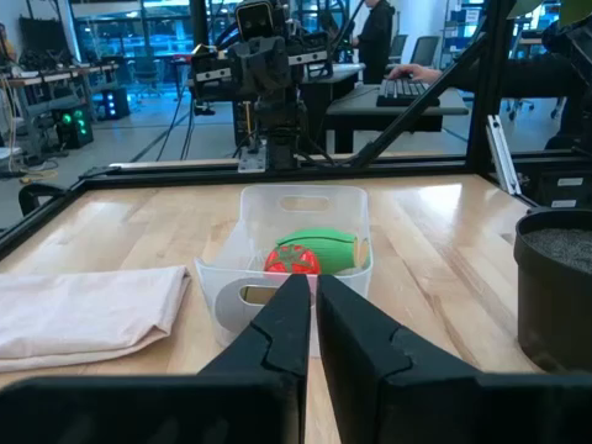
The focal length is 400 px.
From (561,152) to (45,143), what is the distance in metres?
4.128

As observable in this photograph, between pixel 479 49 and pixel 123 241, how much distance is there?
627mm

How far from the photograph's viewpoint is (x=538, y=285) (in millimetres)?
279

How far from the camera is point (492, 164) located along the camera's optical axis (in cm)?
71.5

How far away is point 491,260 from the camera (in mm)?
455

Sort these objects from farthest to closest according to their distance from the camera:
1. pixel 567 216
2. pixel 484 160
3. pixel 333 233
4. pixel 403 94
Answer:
pixel 403 94 → pixel 484 160 → pixel 333 233 → pixel 567 216

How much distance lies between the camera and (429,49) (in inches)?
149.70

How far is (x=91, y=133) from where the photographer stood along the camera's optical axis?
4293mm

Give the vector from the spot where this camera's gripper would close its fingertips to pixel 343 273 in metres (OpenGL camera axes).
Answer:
(0.043, -0.032, -0.303)

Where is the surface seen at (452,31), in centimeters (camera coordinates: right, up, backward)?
(163.1, 200.0, -426.0)

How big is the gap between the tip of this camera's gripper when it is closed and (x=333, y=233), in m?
0.303

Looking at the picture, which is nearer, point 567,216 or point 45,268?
point 567,216

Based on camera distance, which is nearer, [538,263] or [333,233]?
[538,263]

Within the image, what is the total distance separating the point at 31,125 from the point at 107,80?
1.340 meters

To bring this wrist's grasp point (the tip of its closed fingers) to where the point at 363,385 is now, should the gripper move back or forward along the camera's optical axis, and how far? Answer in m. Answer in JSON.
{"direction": "back", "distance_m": 0.041}

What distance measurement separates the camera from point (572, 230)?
0.333m

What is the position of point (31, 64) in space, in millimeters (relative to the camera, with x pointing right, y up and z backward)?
(-2454, 1459, -3572)

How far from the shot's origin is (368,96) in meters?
1.200

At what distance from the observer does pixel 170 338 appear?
34.3cm

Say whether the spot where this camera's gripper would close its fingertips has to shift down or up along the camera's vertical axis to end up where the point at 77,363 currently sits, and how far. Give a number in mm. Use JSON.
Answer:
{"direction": "down", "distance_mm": 94}

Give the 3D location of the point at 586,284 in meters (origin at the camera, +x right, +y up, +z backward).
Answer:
(0.176, -0.038, -0.248)

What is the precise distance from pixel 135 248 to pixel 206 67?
25.2cm

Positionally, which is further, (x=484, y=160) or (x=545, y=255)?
(x=484, y=160)

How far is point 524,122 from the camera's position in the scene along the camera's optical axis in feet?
12.737

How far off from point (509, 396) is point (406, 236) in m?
0.494

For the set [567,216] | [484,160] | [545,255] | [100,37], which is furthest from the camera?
[100,37]

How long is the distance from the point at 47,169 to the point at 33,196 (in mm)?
3112
